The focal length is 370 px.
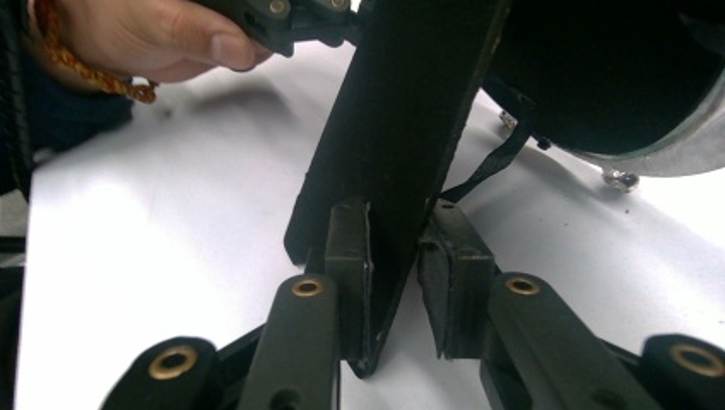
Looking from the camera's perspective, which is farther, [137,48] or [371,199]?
[137,48]

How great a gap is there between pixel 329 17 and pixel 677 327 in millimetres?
157

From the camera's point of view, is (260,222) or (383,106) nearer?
(383,106)

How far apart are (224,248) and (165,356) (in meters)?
0.117

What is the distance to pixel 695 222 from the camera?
0.138 meters

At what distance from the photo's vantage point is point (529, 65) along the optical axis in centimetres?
13.6

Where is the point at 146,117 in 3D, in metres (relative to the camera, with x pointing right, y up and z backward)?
(-0.144, 0.059, -0.247)

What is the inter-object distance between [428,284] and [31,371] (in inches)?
6.39

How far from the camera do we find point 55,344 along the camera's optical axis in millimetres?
150

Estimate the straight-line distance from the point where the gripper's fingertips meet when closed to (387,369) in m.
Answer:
0.050

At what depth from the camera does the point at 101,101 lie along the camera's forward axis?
0.754 feet

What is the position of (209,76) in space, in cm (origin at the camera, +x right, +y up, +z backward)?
(-10.9, 9.2, -26.6)

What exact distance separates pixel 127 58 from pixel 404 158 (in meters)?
0.175

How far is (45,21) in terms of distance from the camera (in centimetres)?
18.6

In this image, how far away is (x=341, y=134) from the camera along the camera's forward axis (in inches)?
4.04

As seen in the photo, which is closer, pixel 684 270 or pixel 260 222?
pixel 684 270

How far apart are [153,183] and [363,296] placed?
0.582 ft

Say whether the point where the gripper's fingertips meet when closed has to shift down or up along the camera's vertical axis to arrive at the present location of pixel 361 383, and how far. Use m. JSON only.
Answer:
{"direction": "down", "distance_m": 0.052}

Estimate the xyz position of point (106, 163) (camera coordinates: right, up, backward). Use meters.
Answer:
(-0.154, 0.025, -0.223)

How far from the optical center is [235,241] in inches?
6.60

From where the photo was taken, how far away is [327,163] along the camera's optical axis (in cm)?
11.3

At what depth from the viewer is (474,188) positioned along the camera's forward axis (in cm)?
16.2

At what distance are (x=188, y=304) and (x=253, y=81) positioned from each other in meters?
0.160

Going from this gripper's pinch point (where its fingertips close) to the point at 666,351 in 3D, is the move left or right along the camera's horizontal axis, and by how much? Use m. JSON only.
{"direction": "right", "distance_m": 0.034}

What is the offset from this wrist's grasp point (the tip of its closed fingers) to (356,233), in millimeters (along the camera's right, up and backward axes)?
(-10, 0, 32)

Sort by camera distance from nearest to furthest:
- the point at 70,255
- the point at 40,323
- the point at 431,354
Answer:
1. the point at 431,354
2. the point at 40,323
3. the point at 70,255

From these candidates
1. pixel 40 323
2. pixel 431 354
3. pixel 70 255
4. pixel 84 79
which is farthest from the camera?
pixel 84 79
